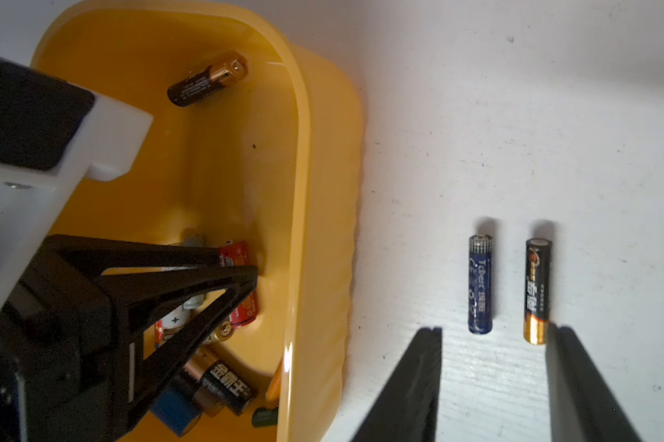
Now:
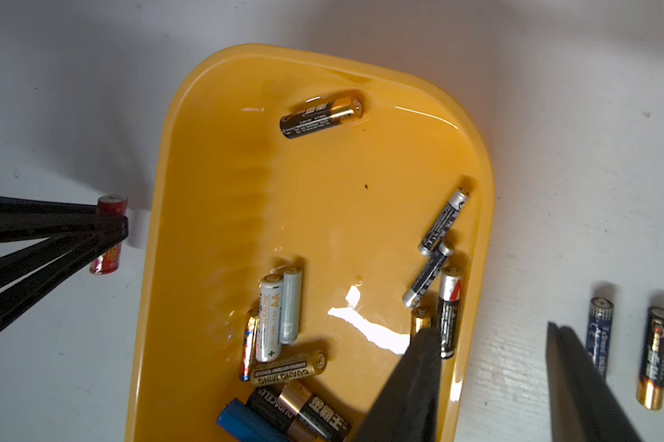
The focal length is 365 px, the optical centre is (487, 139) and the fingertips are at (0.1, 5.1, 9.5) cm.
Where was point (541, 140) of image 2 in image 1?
[412, 81]
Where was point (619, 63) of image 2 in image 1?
out of view
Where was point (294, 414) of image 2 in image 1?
[198, 381]
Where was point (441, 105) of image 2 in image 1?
[263, 35]
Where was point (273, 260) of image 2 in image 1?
[178, 230]
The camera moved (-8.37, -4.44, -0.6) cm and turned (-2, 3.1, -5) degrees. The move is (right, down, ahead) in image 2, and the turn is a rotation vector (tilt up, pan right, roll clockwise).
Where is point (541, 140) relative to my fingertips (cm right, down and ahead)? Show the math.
Same point in image 1: (412, 81)
Lens distortion: small
Corrected for the turn = (412, 81) rotated by (2, -3.1, 5) degrees = (397, 60)
Shift in x = 397 - 541 = -144 px
Pixels from centre = 397 - 487 = -90 px
Depth = (focal length · move right - pixels from centre · move ahead) / shift = (365 · (-8.37) - (-90) · (-0.6)) / (-144) = (-3055.05 - 54) / (-144) = -3109.05 / (-144) = 21.6 cm
Right of the camera = (x - centre x) · depth / focal length = (541 - 487) · 21.6 / 365 = 3.2 cm
Down from the camera = (y - centre y) · depth / focal length = (140 - 139) · 21.6 / 365 = 0.1 cm
From the fingertips = (right, down, depth) - fingertips = (3.2, 0.1, 21.6) - (0.1, 5.1, 9.5) = (3.1, -5.0, 12.1) cm
Would closing now pinch that exact spot? no
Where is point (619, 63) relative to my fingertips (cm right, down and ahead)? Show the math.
Same point in image 1: out of view, so can't triangulate
Depth by eye ≈ 20.8 cm
Right of the camera ≈ 7.5 cm
Down from the camera ≈ -4.0 cm
From the fingertips = (right, down, depth) - fingertips = (7.5, -4.0, 20.8) - (0.1, 5.1, 9.5) = (7.4, -9.1, 11.3) cm
Would closing now pinch that exact spot? no
